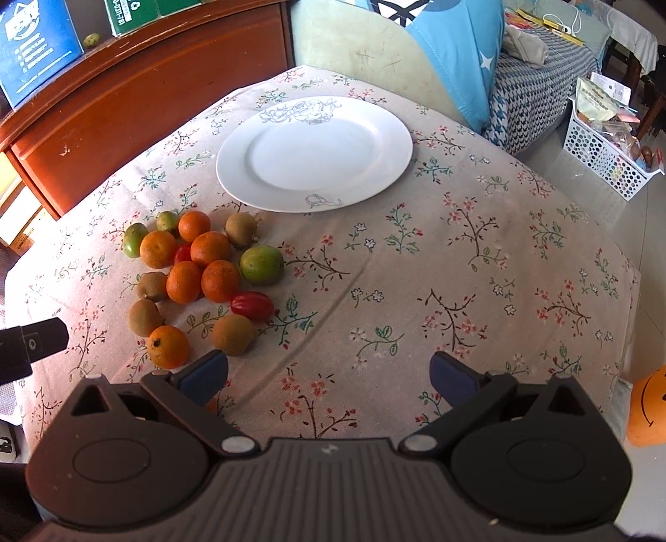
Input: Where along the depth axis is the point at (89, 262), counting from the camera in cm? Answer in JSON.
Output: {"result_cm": 25.8}
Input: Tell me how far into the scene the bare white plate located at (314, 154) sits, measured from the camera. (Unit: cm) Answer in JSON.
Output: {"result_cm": 30.2}
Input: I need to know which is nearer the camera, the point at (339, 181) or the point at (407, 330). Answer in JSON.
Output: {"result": "point at (407, 330)"}
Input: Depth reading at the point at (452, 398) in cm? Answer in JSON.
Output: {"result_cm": 10.8}
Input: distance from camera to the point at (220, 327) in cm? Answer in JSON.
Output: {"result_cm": 19.3}
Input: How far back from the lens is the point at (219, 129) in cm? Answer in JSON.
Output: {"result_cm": 35.3}
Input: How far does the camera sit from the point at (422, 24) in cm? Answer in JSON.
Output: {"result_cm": 24.7}
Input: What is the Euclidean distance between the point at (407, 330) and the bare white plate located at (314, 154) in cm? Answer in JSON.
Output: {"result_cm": 20.1}
